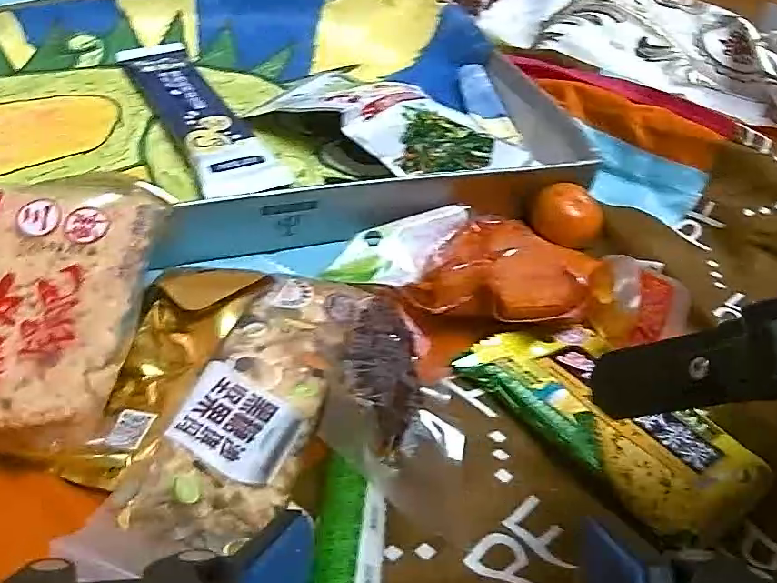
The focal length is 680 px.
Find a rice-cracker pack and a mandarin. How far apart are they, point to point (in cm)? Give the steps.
Rice-cracker pack: pixel (24, 313), depth ~ 17.9 cm
Mandarin: pixel (565, 213), depth ~ 31.2 cm
Gap across the image ~ 19.5 cm
Depth gap = 31.2 - 17.9 = 13.3 cm
Straight-line distance = sqrt(gap across the image**2 + depth gap**2) = sqrt(19.5**2 + 13.3**2) = 23.6 cm
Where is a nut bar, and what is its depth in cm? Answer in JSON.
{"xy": [234, 431], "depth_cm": 16.6}
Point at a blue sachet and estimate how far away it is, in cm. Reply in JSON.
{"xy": [197, 122], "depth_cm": 32.2}
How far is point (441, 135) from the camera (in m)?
0.36
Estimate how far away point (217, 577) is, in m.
0.10
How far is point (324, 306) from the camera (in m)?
0.23
